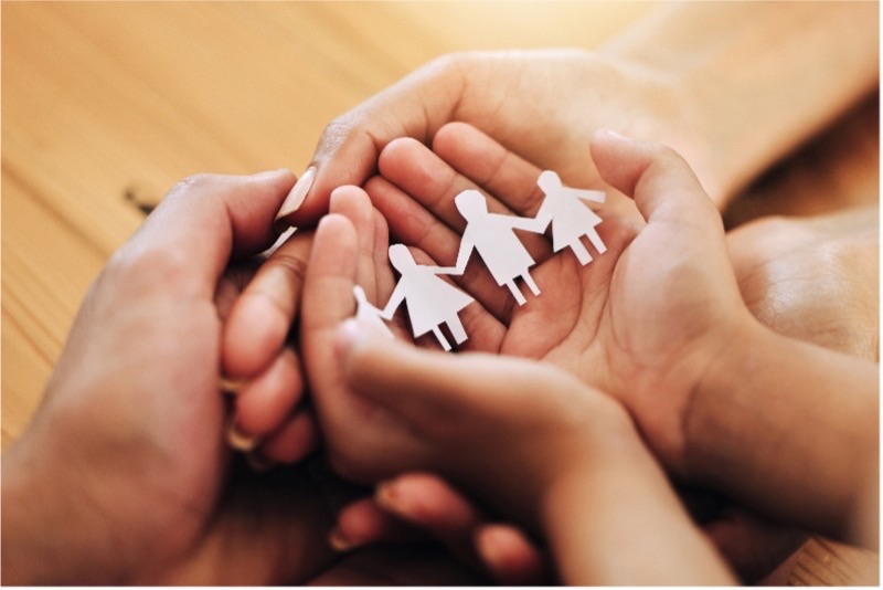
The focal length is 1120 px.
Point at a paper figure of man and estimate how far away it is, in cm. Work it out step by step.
Location: (497, 242)
Edge pixels: (460, 193), (534, 294)
Size in pixels = √((534 − 460)² + (294 − 193)²) = 125 px
Real size ≈ 4.0 cm
Depth = focal length × real size / size in pixels = 1120 × 4.0 / 125 = 35.8 cm
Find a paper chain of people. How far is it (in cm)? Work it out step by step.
Location: (492, 252)
Edge pixels: (364, 320), (603, 192)
Size in pixels = √((603 − 364)² + (320 − 192)²) = 271 px
Real size ≈ 8.6 cm
Depth = focal length × real size / size in pixels = 1120 × 8.6 / 271 = 35.5 cm
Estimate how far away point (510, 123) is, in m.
0.395
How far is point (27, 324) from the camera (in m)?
0.386
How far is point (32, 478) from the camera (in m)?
0.290
